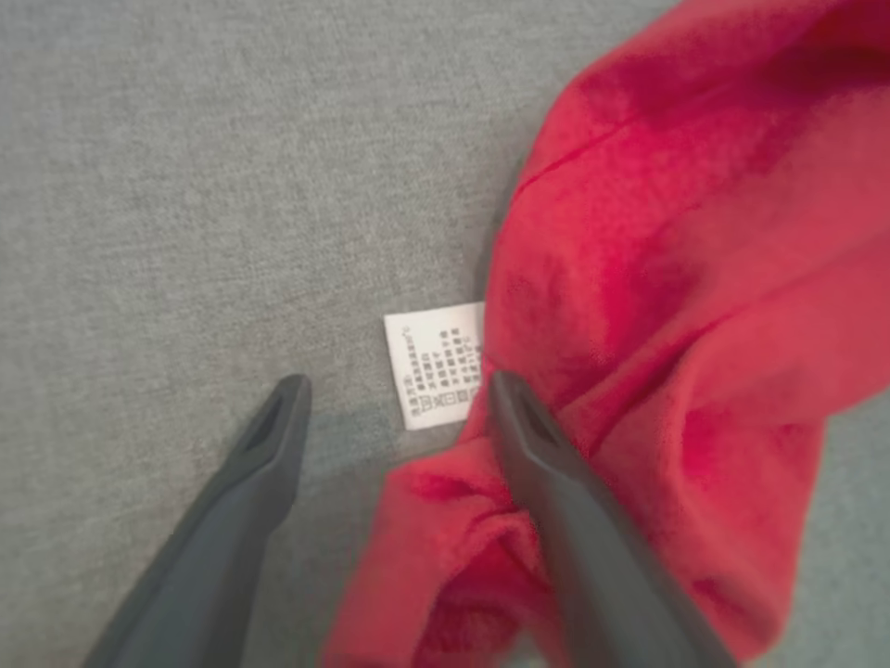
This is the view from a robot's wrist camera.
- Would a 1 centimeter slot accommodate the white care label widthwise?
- No.
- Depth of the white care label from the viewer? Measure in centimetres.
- From the lens, the white care label is about 10.2 centimeters away.
